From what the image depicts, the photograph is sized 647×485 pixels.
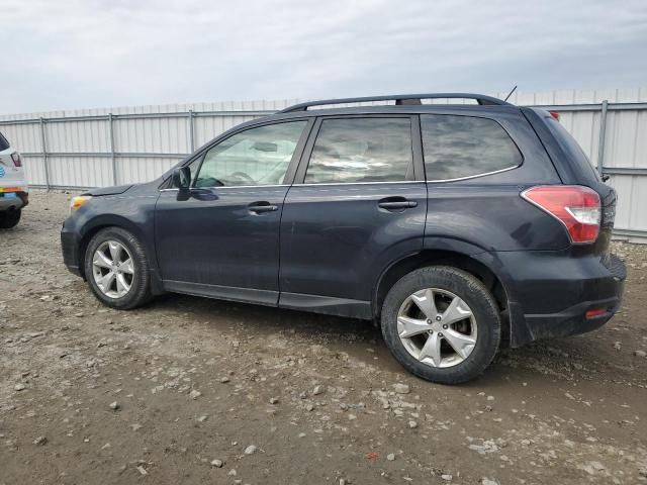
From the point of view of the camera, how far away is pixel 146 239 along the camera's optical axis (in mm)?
4402

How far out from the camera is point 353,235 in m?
3.50

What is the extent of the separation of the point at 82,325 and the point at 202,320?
3.10 feet

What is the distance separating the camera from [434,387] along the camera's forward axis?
3320 mm

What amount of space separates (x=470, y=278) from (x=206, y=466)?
1.81m

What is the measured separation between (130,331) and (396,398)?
7.21 feet

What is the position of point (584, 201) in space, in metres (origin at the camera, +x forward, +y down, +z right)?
(2.98, -0.23, 1.47)

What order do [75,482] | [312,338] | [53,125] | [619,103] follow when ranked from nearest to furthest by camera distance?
1. [75,482]
2. [312,338]
3. [619,103]
4. [53,125]

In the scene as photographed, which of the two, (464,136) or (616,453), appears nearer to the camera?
(616,453)

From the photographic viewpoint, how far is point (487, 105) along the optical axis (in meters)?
3.44

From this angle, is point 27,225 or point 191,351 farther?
point 27,225

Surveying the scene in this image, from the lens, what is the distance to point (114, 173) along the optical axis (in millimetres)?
15594

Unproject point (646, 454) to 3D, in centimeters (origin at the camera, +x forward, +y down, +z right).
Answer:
(262, 105, 161)

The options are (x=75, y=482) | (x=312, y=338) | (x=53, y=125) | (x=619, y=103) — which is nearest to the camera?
(x=75, y=482)

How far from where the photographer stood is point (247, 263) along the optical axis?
12.9 feet

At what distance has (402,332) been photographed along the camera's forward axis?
11.1 ft

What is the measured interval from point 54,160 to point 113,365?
1582 centimetres

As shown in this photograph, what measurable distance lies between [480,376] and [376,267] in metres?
1.00

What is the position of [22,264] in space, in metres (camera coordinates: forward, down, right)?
(6.37, 0.26, -3.63)

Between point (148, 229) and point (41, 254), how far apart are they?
3.48 meters

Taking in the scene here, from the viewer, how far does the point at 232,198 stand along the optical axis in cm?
399

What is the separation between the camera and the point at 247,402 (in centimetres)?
309

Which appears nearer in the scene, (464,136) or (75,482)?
(75,482)
